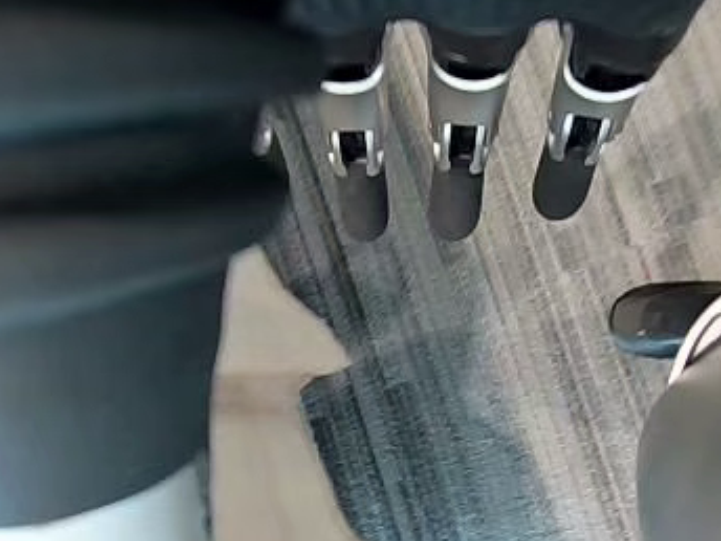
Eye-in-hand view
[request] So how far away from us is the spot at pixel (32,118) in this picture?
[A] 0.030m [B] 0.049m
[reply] B
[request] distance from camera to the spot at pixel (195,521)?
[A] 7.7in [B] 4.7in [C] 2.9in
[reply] C
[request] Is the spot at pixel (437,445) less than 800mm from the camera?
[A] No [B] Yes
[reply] B
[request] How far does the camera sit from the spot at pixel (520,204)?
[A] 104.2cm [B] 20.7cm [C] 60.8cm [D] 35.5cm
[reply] C
